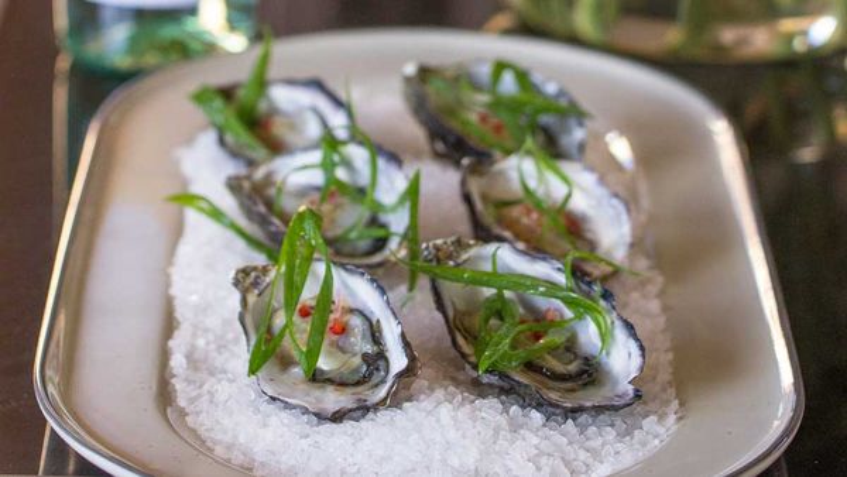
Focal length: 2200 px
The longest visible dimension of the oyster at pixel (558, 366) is 77 mm.
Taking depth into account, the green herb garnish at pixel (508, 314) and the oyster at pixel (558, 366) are 24 mm apart.
